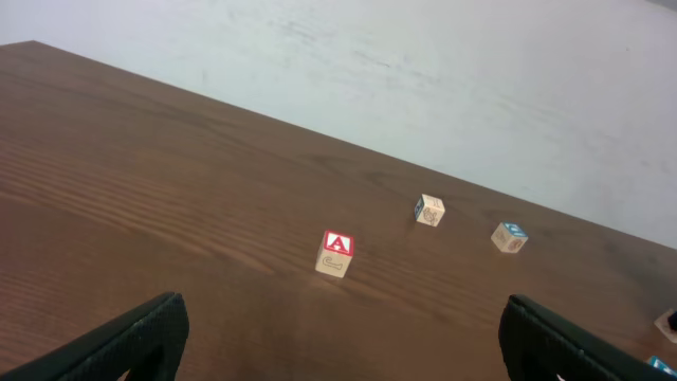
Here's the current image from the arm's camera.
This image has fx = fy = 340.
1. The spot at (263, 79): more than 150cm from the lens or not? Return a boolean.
False
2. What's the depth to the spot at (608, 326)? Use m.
0.409m
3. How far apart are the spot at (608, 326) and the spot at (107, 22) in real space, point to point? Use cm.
86.2cm
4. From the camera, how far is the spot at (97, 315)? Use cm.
23.8cm
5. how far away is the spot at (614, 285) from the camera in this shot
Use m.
0.492m
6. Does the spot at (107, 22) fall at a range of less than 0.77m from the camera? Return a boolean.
True
